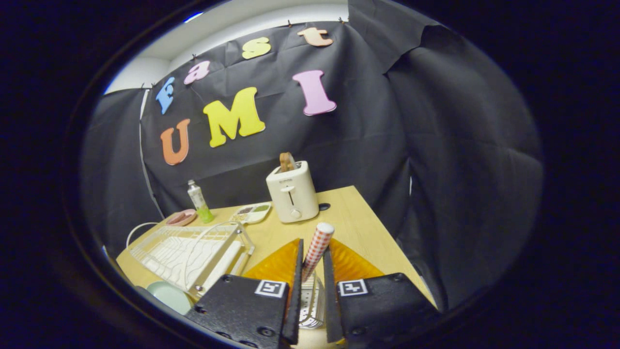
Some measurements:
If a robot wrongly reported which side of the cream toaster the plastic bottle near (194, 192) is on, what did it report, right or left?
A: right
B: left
A
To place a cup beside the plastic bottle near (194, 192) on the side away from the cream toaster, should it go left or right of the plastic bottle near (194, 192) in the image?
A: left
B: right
A
